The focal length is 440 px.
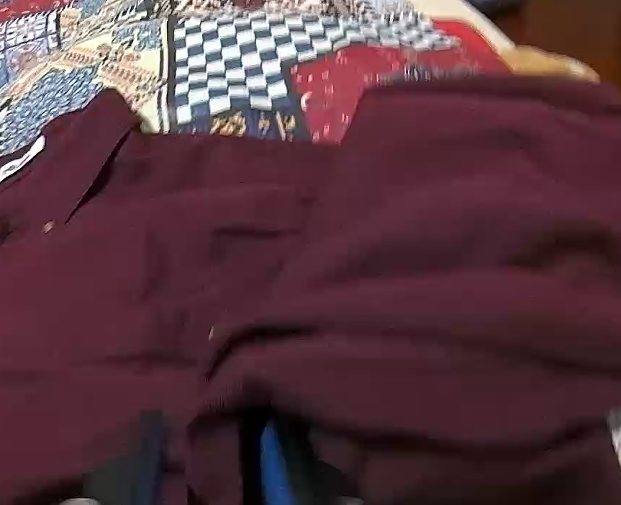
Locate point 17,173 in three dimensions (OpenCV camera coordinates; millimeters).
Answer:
(-212, -67, 276)

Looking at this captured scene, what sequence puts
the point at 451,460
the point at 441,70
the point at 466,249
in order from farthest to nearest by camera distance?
the point at 441,70 → the point at 466,249 → the point at 451,460

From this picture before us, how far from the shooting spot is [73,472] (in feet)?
0.46

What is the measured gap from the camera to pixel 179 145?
26.6 centimetres

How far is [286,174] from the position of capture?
0.775ft

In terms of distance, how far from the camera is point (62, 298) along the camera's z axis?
0.21 m

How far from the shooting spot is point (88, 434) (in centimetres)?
15.5

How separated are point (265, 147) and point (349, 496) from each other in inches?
8.45

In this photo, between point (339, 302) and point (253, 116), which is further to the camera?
point (253, 116)

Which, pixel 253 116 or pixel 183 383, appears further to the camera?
pixel 253 116

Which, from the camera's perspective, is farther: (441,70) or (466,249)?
(441,70)

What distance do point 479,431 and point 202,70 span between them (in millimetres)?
328

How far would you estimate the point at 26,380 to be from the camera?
0.18 meters

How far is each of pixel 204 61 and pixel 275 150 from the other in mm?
150

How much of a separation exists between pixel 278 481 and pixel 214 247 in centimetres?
14.4

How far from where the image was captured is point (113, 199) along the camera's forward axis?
0.25m

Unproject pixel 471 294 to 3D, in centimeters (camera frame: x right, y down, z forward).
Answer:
(4.9, 1.1, 12.8)

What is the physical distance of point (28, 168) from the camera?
0.892 feet

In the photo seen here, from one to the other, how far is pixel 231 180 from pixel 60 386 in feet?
0.46

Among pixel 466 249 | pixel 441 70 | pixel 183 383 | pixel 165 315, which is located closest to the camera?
pixel 466 249

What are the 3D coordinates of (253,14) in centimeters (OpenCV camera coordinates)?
(-4.1, -22.5, 37.6)

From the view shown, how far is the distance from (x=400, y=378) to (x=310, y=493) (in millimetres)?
49

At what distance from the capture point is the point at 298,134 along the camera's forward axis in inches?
11.48
